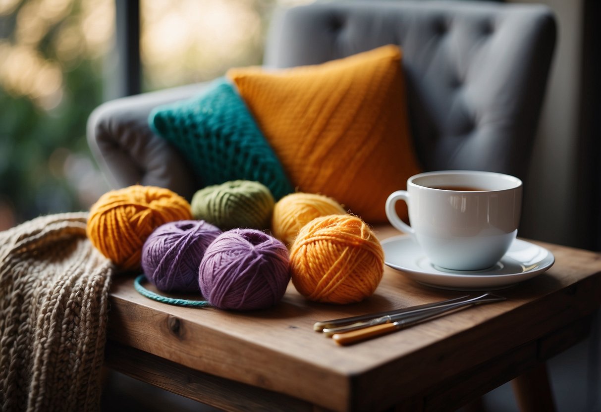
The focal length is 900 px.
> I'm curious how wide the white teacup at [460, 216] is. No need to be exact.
9 centimeters.
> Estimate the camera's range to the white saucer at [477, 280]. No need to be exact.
78 centimeters.
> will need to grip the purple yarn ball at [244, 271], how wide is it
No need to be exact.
8 centimeters.
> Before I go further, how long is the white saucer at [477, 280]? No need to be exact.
15 centimeters.
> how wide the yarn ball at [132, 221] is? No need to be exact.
9 centimeters.
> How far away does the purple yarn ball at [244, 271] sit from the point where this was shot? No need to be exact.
75 centimeters.
